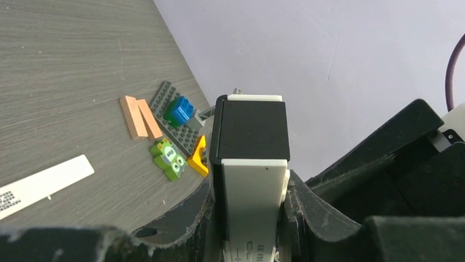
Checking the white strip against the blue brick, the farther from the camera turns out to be the blue brick.
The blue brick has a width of 2.4 inches.
